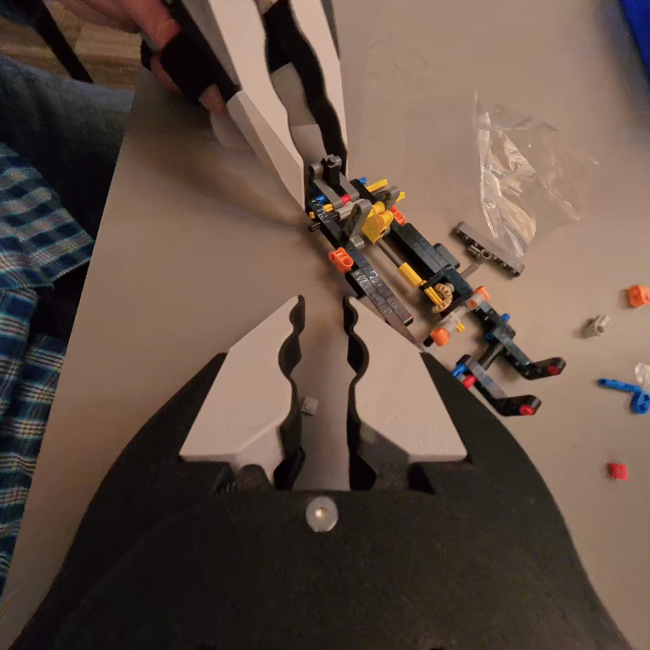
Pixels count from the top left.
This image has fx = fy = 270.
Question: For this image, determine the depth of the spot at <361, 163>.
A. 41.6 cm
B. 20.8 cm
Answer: B

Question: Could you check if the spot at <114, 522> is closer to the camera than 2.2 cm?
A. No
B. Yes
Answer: A

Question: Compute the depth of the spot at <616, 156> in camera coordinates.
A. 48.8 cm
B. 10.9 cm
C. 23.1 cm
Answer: C

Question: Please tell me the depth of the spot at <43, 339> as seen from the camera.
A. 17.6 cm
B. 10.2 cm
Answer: A

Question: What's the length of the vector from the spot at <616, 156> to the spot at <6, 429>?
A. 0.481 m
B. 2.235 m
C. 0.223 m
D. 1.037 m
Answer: A

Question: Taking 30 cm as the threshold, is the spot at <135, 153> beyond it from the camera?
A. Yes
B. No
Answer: B

